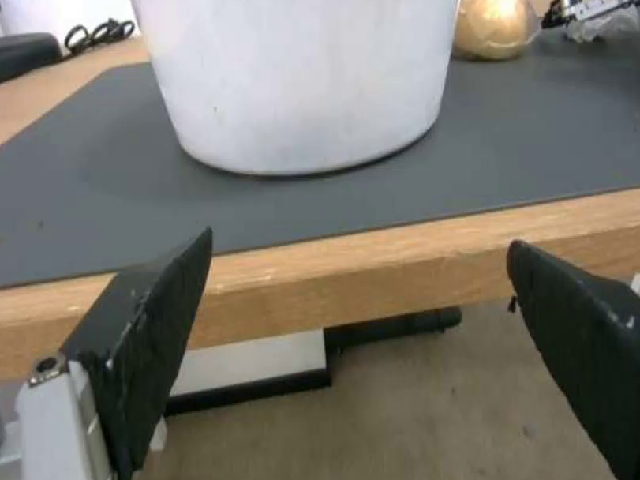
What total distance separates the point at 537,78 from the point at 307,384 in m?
0.916

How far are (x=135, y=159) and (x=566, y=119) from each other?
309 mm

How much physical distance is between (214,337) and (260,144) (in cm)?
9.0

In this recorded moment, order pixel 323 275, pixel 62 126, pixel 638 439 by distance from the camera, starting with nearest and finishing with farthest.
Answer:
pixel 638 439 → pixel 323 275 → pixel 62 126

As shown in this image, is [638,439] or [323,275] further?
[323,275]

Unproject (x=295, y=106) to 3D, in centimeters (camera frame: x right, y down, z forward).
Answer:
(-1.3, -5.4, 21.0)

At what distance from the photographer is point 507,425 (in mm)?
981

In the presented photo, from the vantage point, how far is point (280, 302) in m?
0.169

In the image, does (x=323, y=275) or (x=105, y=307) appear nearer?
(x=105, y=307)

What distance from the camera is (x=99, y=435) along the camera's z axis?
77 millimetres

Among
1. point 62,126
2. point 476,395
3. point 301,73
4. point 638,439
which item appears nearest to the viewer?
point 638,439

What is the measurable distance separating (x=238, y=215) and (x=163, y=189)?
0.200ft

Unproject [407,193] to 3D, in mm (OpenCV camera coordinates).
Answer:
(48, -19, 211)

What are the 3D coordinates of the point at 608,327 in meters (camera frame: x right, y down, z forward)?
(0.062, 0.014, 0.080)

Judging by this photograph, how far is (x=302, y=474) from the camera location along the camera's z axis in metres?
0.940

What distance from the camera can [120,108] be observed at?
37.0cm

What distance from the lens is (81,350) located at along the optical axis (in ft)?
0.263

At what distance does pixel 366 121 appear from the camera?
22.6 cm

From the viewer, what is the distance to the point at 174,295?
10.5 cm

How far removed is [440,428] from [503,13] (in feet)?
2.764

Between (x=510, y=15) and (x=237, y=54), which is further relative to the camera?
(x=510, y=15)

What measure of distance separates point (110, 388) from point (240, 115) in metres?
0.154

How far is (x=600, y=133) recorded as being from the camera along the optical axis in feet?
0.823
